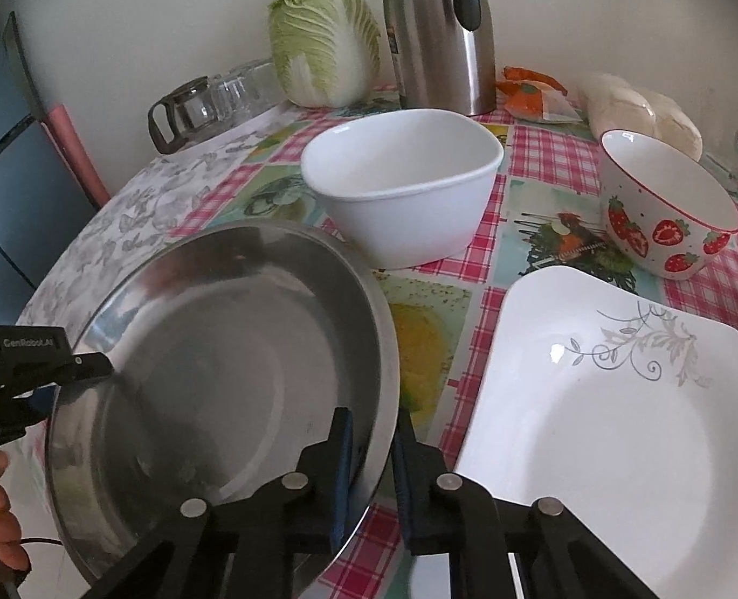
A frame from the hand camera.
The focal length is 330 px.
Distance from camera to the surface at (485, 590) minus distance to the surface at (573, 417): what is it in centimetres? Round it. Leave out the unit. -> -8
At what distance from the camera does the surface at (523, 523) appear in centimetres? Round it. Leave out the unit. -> 6
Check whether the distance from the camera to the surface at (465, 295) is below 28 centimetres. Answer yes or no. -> Yes.
